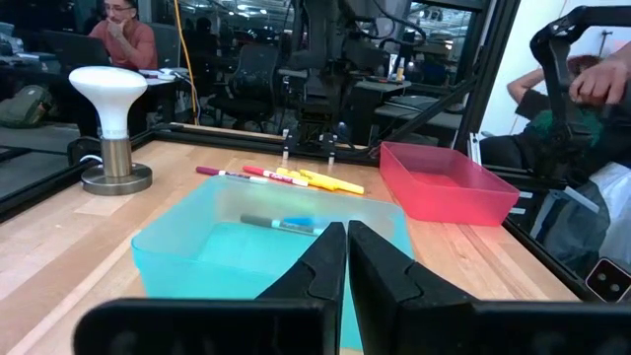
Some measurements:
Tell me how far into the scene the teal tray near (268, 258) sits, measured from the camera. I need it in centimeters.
approximately 39cm
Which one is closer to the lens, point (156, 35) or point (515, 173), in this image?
point (515, 173)
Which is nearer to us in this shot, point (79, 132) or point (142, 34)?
point (142, 34)
